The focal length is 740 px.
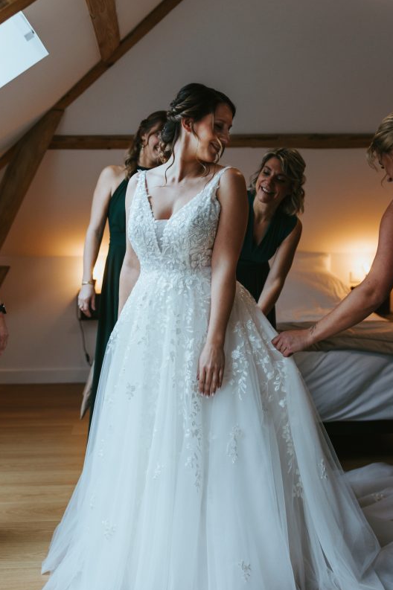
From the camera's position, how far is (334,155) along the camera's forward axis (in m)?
5.52

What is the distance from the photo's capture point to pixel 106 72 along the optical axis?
475cm

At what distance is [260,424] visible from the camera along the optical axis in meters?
2.18

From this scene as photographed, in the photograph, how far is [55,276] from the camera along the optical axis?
595 centimetres

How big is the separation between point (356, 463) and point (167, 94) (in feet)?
8.86

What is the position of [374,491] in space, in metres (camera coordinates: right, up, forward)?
(0.77, -0.84, 3.19)

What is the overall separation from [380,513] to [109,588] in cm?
123

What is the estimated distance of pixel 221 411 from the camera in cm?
217

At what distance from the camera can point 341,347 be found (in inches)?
152

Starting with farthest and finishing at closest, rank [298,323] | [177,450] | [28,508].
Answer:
[298,323]
[28,508]
[177,450]

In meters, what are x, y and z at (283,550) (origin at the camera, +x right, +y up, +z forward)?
(0.25, -0.74, 2.14)

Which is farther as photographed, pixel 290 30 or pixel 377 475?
pixel 290 30

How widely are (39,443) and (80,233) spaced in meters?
2.13

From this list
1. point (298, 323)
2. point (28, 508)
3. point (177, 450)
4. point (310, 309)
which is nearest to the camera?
point (177, 450)

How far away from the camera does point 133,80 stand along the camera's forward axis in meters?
4.82

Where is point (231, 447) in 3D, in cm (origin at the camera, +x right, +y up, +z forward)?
(10, -44, 215)

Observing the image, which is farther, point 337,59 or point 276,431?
point 337,59

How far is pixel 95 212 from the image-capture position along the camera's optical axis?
3.39 meters

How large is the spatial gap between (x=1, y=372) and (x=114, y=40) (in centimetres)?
288

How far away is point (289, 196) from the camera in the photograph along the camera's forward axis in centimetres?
342

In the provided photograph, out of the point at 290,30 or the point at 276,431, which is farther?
the point at 290,30

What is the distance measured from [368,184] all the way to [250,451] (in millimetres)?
4037

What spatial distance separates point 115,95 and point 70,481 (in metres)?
2.61
